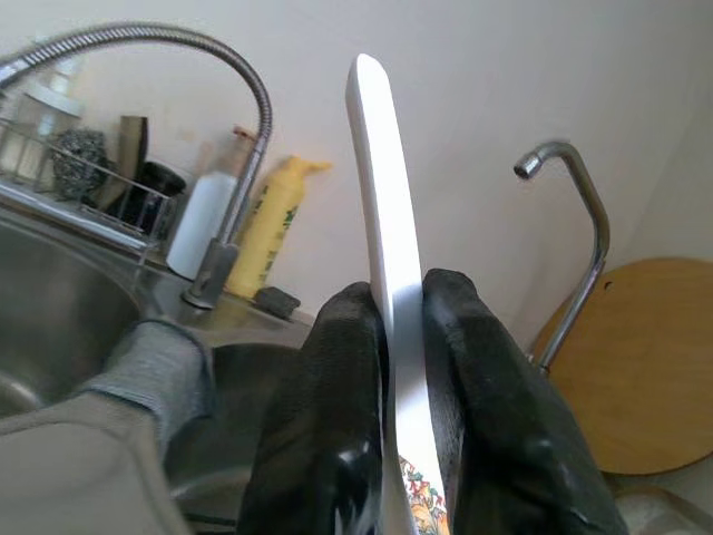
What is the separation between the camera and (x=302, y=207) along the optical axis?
59.9 cm

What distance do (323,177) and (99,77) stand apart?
0.946 ft

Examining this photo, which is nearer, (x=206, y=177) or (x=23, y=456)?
(x=23, y=456)

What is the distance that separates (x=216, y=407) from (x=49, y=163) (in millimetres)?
328

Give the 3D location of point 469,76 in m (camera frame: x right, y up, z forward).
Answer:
(0.153, 0.254, 0.616)

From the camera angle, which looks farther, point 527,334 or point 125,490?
point 527,334

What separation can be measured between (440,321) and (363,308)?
0.050ft

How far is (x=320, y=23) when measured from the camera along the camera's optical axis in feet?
1.868

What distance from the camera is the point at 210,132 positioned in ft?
1.854

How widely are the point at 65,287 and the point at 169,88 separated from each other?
0.863 feet

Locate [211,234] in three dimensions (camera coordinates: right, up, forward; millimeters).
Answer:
(-173, 32, 530)

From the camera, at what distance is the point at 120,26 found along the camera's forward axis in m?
0.356

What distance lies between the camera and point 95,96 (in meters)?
0.531

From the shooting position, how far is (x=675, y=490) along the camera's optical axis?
451 millimetres

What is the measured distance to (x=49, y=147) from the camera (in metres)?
0.481

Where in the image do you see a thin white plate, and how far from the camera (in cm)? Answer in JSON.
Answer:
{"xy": [386, 188], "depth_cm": 9.5}

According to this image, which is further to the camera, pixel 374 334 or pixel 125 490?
pixel 125 490

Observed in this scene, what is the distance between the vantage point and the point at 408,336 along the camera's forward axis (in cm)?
8.7
